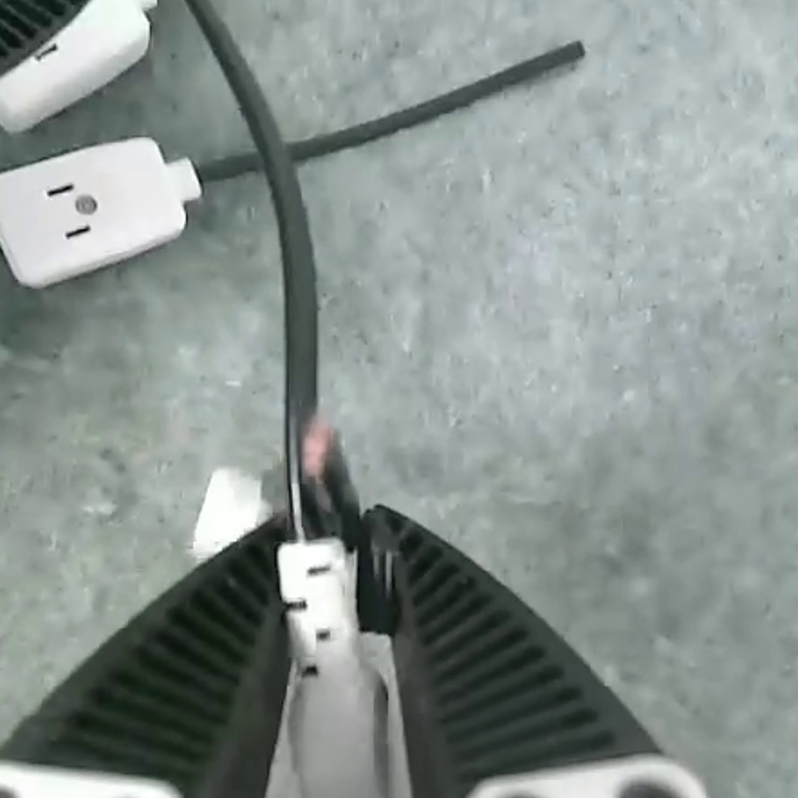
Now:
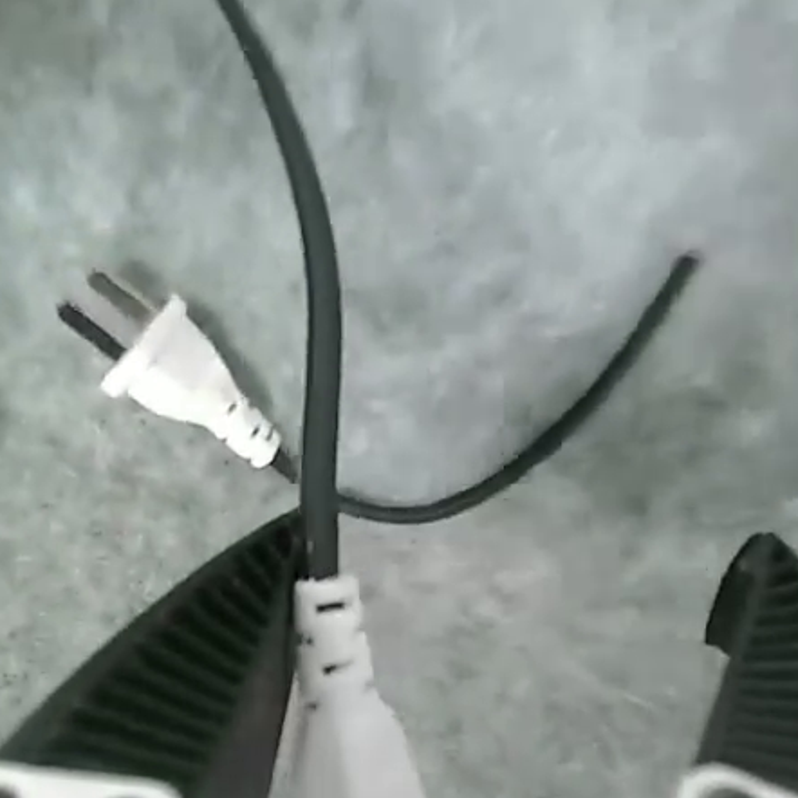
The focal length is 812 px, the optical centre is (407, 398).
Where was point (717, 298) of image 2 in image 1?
[624, 494]
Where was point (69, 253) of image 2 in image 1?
[209, 394]
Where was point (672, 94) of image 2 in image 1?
[609, 361]
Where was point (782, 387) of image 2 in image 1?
[661, 562]
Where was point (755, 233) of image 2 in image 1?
[652, 456]
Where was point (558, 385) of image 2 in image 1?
[515, 536]
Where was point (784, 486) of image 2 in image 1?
[656, 633]
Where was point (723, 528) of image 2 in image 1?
[613, 657]
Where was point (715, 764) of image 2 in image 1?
on the gripper
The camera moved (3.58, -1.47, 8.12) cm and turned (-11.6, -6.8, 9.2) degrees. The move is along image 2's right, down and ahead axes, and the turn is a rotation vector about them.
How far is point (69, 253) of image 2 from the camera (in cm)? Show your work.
Same point in image 1: (209, 394)
Lens distortion: small
Corrected for the turn = (209, 394) rotated by (11.6, 6.8, -9.2) degrees = (295, 254)
Disparity in x = 295 - 69 = 226 px
Pixels from centre = 295 - 407 = -112 px
Depth = (focal length × move right - pixels from centre × move ahead) / disparity = (812 × 3.58 - (-112) × 8.12) / 226 = (2906.96 - (-909.44)) / 226 = 3816.4 / 226 = 16.9 cm
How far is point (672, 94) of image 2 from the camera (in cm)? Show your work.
Same point in image 1: (609, 361)
Lens distortion: small
Corrected for the turn = (609, 361) rotated by (11.6, 6.8, -9.2) degrees = (701, 145)
Disparity in y = 145 - 94 = 51 px
Pixels from centre = 145 - 398 = -253 px
Depth = (focal length × move down - pixels from centre × move ahead) / disparity = (812 × (-1.47) - (-253) × 8.12) / 51 = (-1193.64 - (-2054.36)) / 51 = 860.72 / 51 = 16.9 cm
